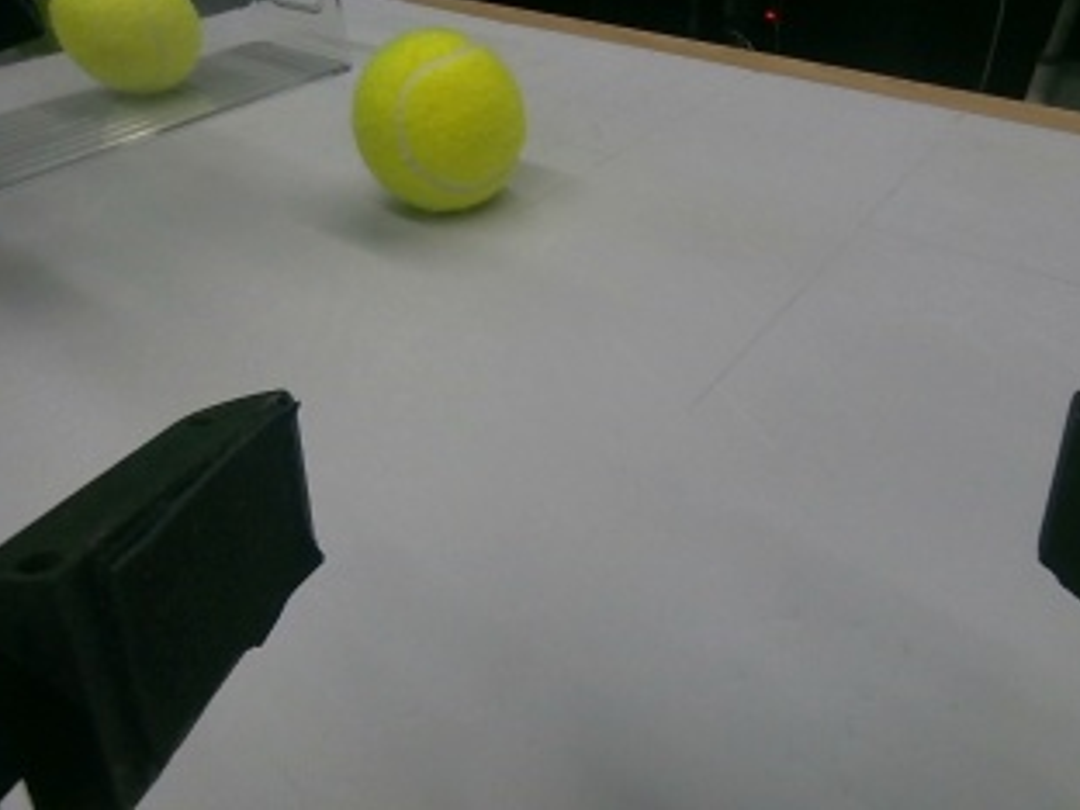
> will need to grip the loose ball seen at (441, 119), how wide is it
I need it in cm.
6.2 centimetres
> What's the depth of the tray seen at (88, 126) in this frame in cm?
37.0 centimetres
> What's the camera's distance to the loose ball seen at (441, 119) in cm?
26.5 centimetres
